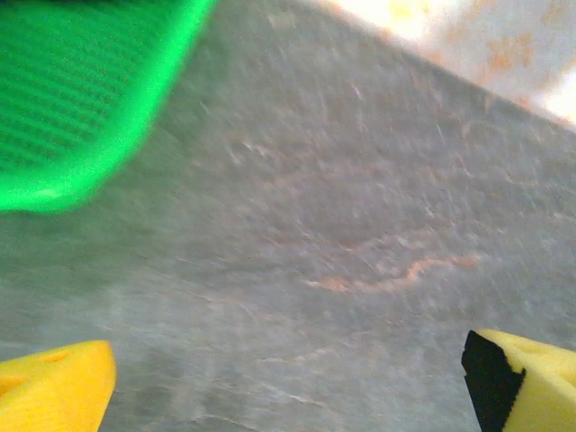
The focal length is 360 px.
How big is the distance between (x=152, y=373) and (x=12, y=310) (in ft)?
0.290

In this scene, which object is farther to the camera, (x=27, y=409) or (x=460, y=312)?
(x=460, y=312)

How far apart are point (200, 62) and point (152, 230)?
165mm

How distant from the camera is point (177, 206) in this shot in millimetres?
258

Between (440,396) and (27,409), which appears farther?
(440,396)

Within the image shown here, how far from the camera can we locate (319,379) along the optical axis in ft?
0.799

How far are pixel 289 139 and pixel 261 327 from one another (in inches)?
6.38

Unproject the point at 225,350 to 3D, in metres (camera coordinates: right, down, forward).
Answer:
(-0.041, 0.088, 0.231)

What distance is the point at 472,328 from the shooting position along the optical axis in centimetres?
30.2

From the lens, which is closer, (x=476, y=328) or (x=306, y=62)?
(x=476, y=328)

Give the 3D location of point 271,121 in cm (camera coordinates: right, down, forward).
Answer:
(-1.5, -8.4, 31.8)

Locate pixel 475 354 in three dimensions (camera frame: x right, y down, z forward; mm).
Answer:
(47, 34, 88)

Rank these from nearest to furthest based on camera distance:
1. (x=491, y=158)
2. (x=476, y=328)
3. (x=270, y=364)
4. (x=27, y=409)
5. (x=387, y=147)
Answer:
(x=27, y=409) < (x=270, y=364) < (x=476, y=328) < (x=387, y=147) < (x=491, y=158)

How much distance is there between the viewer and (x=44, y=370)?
7.3cm

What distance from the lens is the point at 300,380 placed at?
0.239 meters

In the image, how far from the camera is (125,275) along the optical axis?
22.8 centimetres

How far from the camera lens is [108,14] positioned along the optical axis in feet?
0.966

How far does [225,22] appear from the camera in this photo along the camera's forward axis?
34.8 centimetres

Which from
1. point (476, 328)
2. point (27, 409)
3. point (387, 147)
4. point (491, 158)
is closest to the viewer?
point (27, 409)

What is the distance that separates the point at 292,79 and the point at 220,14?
97 millimetres

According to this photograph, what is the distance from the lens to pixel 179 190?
264 millimetres

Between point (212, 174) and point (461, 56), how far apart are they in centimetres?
35.7

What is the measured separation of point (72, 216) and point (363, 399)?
0.234 m
